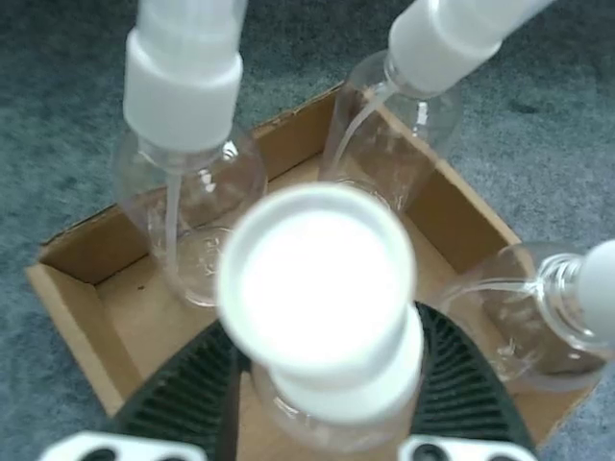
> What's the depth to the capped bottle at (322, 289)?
0.07 m.
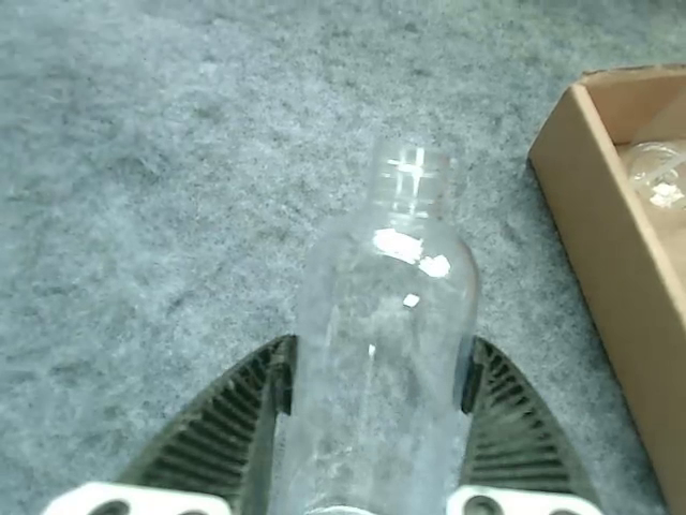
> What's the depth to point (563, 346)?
0.17 m.
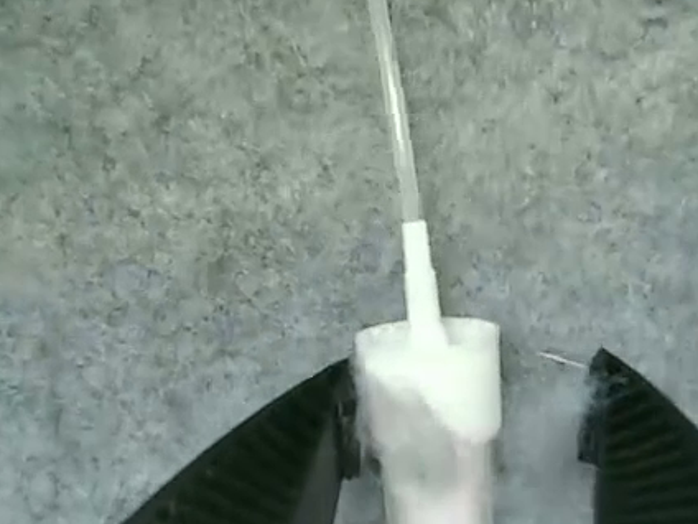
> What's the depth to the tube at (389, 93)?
0.13 m.
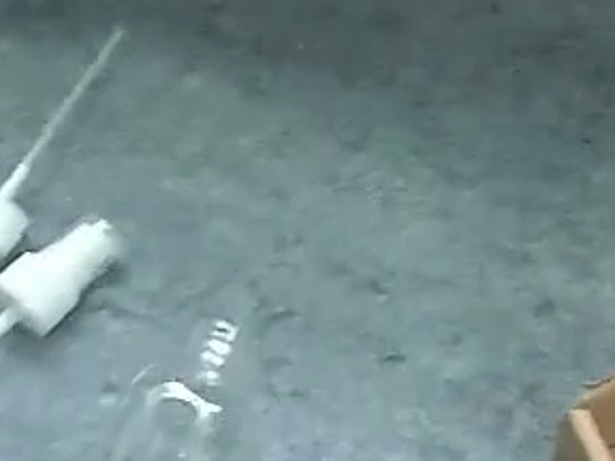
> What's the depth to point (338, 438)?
0.30 m.
